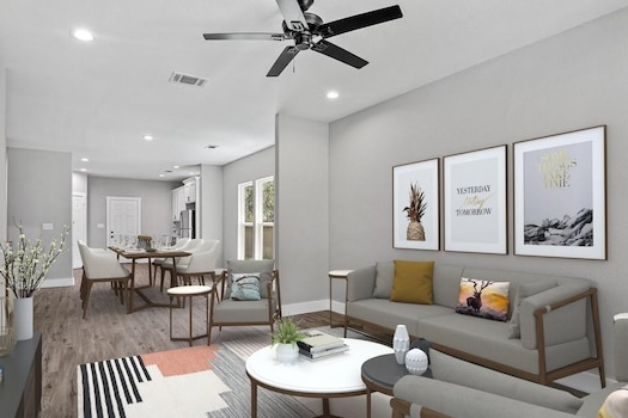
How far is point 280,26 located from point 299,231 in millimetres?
2890

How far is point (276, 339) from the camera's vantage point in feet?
8.22

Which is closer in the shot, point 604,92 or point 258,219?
point 604,92

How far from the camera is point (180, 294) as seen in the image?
4048 millimetres

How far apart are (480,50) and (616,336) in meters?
2.52

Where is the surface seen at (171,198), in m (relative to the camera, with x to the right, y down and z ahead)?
(-4.68, -0.32, 12.67)

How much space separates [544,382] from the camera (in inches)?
102

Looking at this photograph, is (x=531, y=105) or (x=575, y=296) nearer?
(x=575, y=296)

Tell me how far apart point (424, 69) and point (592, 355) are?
9.34 feet

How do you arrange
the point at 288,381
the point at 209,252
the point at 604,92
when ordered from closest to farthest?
1. the point at 288,381
2. the point at 604,92
3. the point at 209,252

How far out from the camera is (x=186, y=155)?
8.26m

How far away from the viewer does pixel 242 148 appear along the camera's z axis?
7.69m

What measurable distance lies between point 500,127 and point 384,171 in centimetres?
148

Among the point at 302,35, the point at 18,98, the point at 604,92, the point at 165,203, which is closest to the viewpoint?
the point at 302,35

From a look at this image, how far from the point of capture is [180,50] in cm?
347

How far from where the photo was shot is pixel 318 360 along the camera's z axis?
100 inches

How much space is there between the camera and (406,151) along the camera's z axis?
15.3ft

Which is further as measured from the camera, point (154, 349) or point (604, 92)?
point (154, 349)

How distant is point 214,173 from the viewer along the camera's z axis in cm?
959

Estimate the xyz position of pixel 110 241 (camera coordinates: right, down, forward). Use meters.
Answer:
(-6.15, 1.00, 11.51)

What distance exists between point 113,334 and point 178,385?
1.83 metres

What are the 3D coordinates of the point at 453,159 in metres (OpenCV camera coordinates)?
(1.42, -0.50, 4.13)

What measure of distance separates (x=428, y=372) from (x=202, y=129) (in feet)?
16.9
